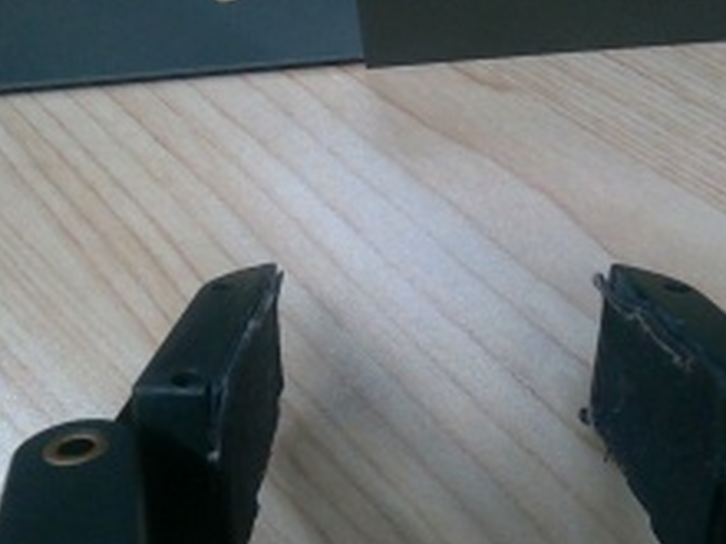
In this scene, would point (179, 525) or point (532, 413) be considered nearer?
point (179, 525)

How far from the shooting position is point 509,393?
11.1 centimetres

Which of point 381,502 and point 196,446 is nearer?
point 196,446

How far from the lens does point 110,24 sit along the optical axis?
0.17 metres

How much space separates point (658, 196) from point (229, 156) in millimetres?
81

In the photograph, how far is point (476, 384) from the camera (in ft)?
0.37

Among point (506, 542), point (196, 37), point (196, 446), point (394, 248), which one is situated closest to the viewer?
point (196, 446)

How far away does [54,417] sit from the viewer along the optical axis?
0.12m

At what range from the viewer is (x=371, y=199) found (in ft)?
0.44

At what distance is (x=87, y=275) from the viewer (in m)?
0.13

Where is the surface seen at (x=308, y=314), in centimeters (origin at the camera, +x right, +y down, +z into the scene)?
(-0.9, 0.7, 12.2)

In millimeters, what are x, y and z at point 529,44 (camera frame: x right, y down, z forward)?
(34, -46, 145)

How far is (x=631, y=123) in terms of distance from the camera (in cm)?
13.6

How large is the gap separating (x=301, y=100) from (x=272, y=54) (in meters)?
0.01

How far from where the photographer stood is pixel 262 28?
159mm

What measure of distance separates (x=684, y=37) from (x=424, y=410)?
94mm

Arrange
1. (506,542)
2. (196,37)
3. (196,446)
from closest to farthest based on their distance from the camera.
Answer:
(196,446), (506,542), (196,37)

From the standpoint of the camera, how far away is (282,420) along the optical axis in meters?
0.11

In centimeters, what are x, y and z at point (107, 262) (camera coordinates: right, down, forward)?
(-4.7, -0.2, 13.3)

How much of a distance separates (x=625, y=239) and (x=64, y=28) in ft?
0.43

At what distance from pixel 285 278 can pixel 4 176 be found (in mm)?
66

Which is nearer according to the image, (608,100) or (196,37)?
(608,100)

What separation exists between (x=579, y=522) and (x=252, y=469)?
49mm
